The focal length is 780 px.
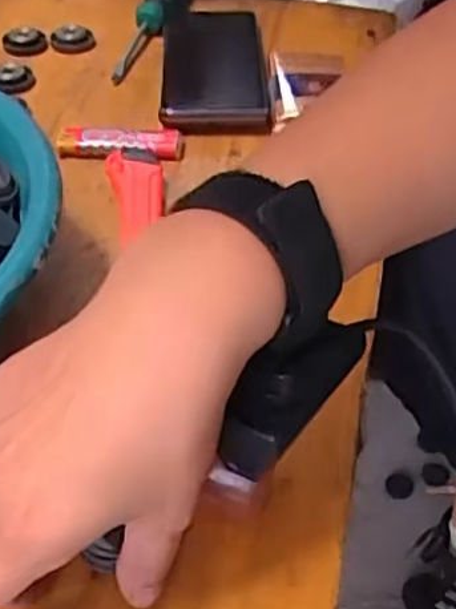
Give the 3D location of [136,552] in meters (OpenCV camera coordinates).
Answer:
(-0.034, 0.090, 0.277)

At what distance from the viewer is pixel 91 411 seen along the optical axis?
0.234 meters

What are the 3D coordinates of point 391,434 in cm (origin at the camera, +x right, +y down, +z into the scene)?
(20.8, 16.5, 98.1)

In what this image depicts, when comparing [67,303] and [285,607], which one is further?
[67,303]

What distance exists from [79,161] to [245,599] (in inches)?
12.95

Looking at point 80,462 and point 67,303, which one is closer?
point 80,462

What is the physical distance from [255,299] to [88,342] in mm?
53

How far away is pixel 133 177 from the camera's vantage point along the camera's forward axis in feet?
1.640

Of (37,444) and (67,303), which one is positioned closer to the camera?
(37,444)

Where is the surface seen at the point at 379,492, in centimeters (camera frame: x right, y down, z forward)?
(18.6, 23.0, 93.6)

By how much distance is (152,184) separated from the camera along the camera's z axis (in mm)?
499

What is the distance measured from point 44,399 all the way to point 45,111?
401 mm

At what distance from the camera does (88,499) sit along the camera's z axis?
0.771ft

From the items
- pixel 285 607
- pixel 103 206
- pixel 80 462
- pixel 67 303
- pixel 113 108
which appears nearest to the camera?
pixel 80 462

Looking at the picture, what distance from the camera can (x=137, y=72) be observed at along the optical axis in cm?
61.5

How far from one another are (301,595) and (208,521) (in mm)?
50

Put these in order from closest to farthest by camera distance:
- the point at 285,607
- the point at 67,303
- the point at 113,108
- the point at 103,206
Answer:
the point at 285,607 < the point at 67,303 < the point at 103,206 < the point at 113,108

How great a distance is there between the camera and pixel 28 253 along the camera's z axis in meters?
0.331

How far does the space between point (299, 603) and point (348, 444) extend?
0.287 ft

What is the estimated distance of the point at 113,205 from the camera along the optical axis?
503mm

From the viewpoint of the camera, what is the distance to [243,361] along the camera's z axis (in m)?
0.244

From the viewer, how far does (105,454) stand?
231mm

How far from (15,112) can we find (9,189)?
0.135ft
